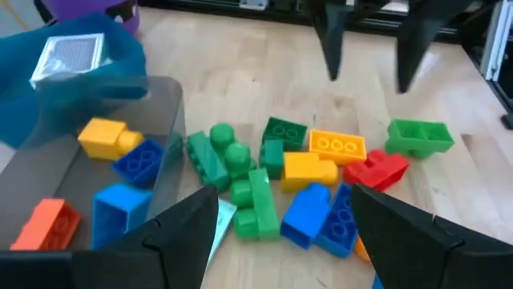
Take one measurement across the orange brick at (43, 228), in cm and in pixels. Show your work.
Real size ~ 3.8 cm
Opposite edges: (29, 219), (68, 244)
Apparent size = sqrt((68 - 29)**2 + (244 - 219)**2) = 46 px
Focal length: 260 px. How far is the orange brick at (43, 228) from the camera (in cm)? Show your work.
Depth = focal length * real size / apparent size = 260 * 3.8 / 46 = 21.5 cm
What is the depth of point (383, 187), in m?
0.277
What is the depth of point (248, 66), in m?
0.418
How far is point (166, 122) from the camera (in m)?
0.304
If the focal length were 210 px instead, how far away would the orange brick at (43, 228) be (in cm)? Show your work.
Depth = focal length * real size / apparent size = 210 * 3.8 / 46 = 17.3 cm
